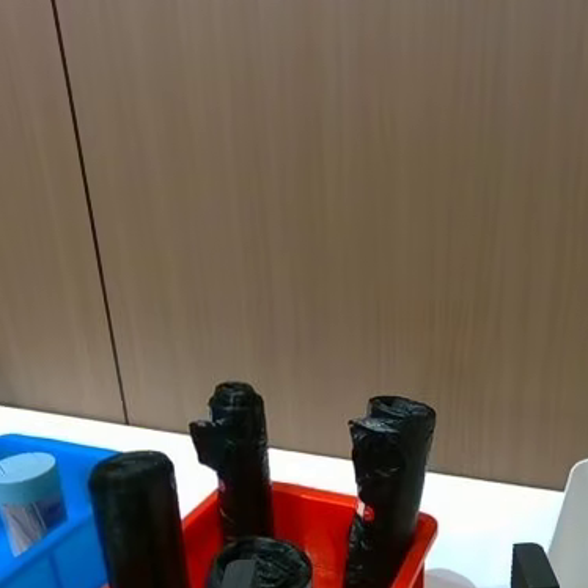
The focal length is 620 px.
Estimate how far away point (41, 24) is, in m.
0.603
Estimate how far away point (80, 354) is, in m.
0.736
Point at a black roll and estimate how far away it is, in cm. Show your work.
Position in the image: (134, 502)
Edges: (109, 585), (186, 572)
Size in pixels = sqrt((186 - 109)**2 + (585 - 572)**2) = 78 px
Actual size ~ 4.2 cm
Distance = focal length * actual size / size in pixels = 620 * 4.2 / 78 = 33.4 cm
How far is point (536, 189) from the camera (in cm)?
52.3
